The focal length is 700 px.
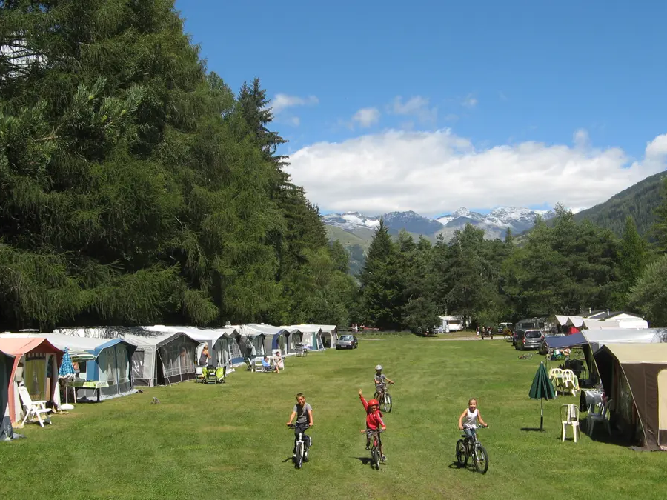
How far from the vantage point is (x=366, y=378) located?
31.5 m

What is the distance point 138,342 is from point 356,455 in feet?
54.2

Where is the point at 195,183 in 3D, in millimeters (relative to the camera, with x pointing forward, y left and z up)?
(35666, 6994, 3381)

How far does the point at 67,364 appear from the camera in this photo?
2176 cm

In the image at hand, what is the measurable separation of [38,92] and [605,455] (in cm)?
2190

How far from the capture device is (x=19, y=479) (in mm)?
12004

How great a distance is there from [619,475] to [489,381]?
16.8 meters

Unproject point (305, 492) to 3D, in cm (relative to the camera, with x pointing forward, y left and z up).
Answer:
(1099, 43, -382)

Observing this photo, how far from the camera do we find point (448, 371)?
3436 centimetres

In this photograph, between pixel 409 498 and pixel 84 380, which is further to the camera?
pixel 84 380

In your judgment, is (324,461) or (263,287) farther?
(263,287)

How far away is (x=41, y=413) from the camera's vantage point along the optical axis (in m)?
19.3

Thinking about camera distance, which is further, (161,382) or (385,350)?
(385,350)

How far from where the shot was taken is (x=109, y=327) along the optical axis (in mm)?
28922

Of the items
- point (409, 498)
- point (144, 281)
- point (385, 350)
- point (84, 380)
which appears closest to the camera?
point (409, 498)

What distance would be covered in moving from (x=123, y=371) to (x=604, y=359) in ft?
57.2

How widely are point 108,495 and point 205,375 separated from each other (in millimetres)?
20179

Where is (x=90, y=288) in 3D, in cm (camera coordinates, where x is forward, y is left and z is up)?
(2658, 913, -145)

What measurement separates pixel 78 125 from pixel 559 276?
5907 cm

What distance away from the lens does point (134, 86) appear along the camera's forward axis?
2709cm

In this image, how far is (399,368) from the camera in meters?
37.3

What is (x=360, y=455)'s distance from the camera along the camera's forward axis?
1387cm

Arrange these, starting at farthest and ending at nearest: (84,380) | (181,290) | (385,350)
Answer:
(385,350) > (181,290) > (84,380)
